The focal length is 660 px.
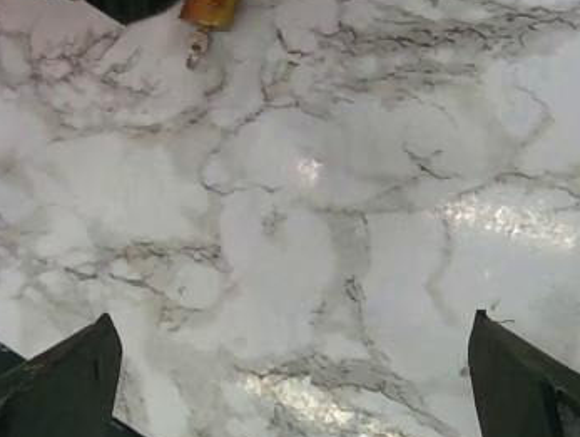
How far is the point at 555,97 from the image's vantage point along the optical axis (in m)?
0.292

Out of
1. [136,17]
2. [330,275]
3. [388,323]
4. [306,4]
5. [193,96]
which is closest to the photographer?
[136,17]

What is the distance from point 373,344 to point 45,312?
236mm

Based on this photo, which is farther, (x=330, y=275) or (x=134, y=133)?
(x=134, y=133)

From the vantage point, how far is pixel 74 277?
0.429 metres

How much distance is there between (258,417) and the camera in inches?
13.35

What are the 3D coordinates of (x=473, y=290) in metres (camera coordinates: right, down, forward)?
(0.084, 0.033, 0.294)

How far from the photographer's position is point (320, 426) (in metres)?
0.320

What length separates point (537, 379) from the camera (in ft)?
0.335

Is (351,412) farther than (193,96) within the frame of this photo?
No

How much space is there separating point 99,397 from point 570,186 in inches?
8.79

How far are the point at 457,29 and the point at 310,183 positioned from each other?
0.107 meters

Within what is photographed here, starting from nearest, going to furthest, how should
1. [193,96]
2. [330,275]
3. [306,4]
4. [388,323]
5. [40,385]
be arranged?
[40,385]
[388,323]
[330,275]
[306,4]
[193,96]

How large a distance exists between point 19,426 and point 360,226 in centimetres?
24.3

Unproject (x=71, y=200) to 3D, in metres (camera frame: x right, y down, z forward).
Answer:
(-0.145, -0.012, 0.444)

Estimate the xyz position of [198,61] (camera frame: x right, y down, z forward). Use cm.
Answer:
(-5.6, -9.5, 40.8)

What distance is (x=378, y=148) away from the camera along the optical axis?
33.3 cm

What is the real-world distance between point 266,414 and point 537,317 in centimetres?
14.5

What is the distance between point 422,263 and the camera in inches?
12.18

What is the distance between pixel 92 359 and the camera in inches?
5.20

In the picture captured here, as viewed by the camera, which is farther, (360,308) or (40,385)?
(360,308)

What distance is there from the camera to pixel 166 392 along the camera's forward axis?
0.373 m

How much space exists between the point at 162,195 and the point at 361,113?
0.135 m
